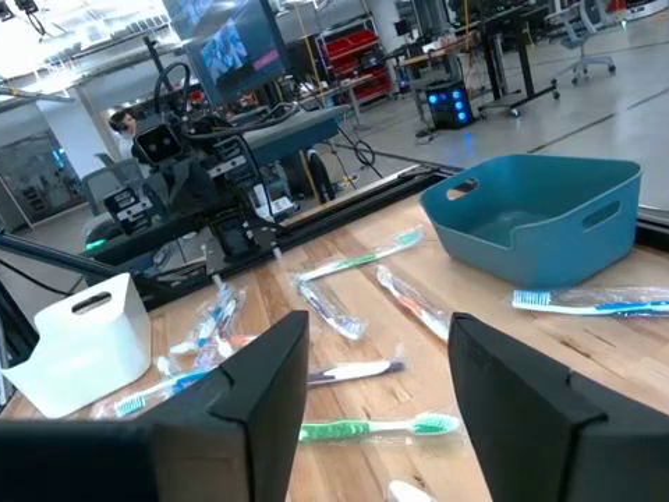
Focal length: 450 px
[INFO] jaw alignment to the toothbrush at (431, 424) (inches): right: 2, then down: 6
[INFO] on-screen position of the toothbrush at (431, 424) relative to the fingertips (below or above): below
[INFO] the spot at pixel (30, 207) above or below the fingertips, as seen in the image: above
